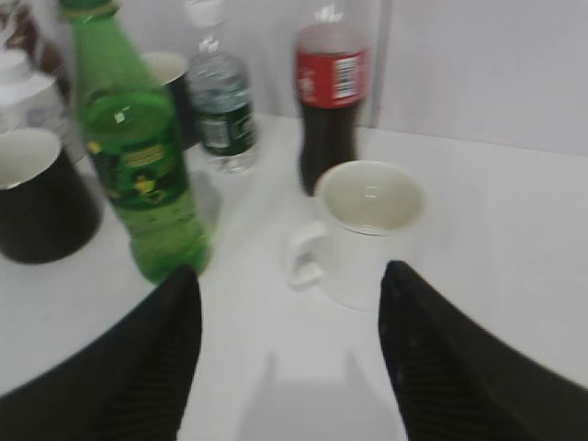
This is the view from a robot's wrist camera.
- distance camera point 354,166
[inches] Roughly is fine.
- Approximately 14in.
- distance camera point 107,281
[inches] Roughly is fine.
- Approximately 14in.
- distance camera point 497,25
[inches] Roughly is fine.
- Approximately 16in.
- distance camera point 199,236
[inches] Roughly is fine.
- Approximately 14in.
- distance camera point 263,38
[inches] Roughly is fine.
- Approximately 20in.
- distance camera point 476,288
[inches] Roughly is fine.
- Approximately 14in.
